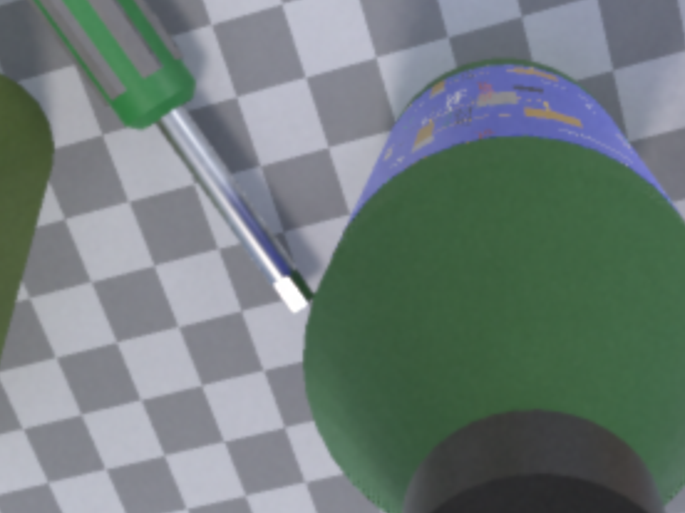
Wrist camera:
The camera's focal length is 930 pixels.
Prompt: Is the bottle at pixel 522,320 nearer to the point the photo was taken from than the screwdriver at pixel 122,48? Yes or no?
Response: Yes.

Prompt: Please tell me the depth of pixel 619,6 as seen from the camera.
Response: 23.7 centimetres.

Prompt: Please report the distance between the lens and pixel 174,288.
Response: 28.2 centimetres.

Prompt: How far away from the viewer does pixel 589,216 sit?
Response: 12.5 centimetres.

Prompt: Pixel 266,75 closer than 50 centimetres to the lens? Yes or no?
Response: Yes.

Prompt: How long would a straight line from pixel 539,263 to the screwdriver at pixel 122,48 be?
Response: 15.2 centimetres.

